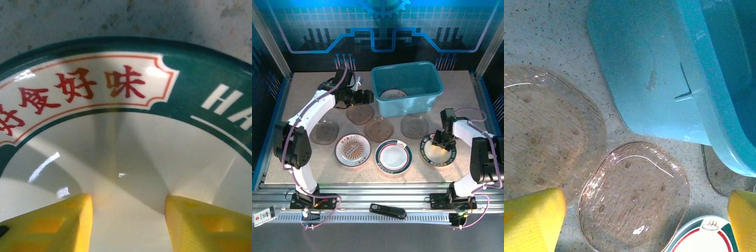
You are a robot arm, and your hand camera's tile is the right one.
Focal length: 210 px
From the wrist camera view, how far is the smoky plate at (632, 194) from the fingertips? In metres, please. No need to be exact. 0.19 metres
